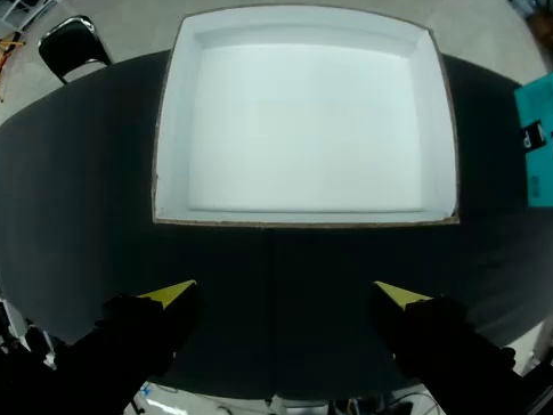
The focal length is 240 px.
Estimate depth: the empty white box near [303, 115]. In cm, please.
It's 34.0 cm away.
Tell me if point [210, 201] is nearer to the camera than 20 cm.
No
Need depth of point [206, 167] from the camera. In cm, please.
The camera is 35.0 cm from point [206, 167].
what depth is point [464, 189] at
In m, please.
Approximately 0.333 m.
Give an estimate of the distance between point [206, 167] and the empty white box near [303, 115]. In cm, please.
Best guess: 16.5 cm.
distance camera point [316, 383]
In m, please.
It's 0.363 m away.
